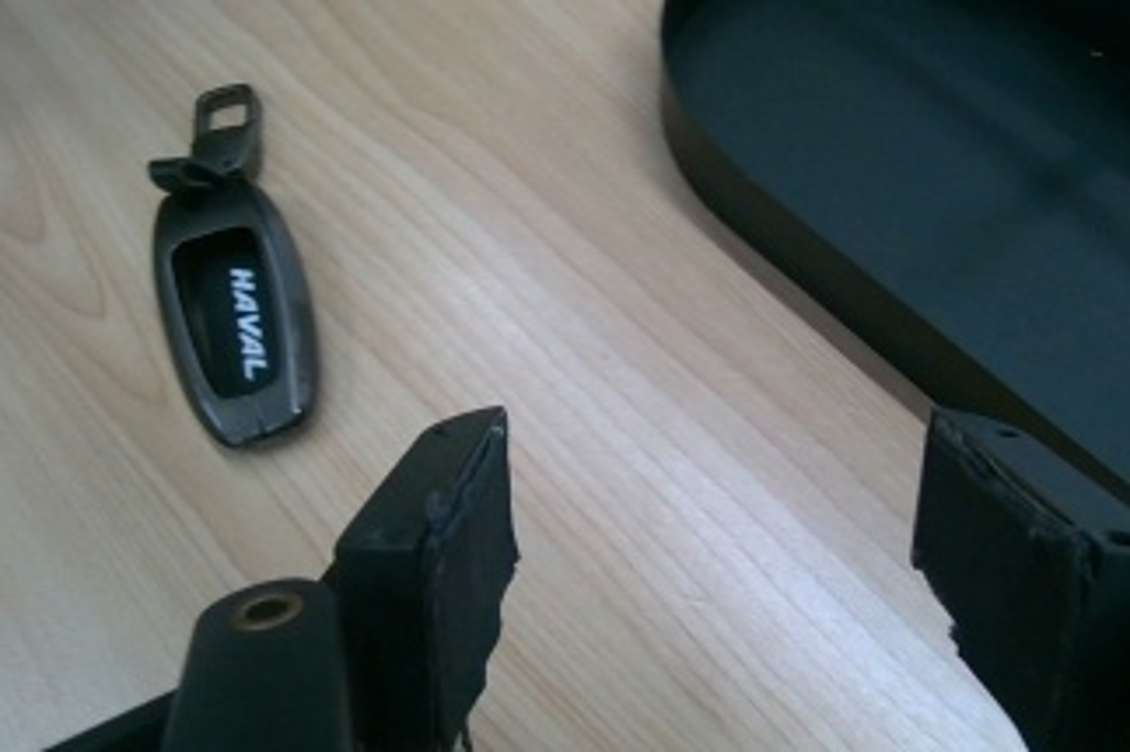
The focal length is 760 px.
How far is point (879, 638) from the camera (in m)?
0.200
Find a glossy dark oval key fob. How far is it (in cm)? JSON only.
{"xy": [232, 281], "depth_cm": 22.4}
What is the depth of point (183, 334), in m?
0.216
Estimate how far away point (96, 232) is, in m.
0.246
